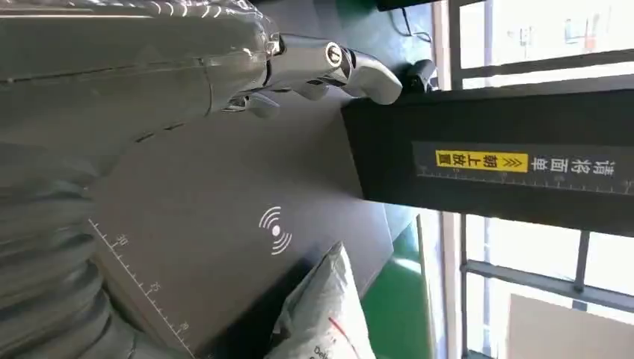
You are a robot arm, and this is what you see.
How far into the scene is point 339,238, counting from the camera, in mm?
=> 214 mm
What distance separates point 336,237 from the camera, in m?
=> 0.212 m
